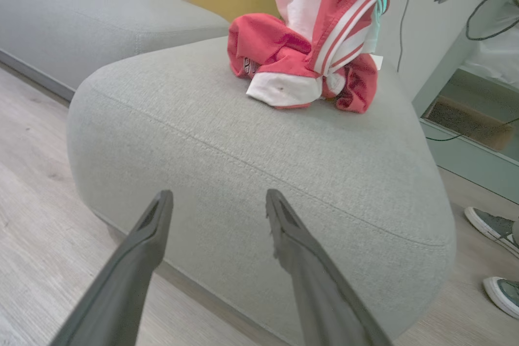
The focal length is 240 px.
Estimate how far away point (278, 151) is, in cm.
26.5
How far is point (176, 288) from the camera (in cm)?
45.8
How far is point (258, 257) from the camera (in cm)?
27.2
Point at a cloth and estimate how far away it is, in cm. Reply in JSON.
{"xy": [295, 55], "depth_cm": 27.5}
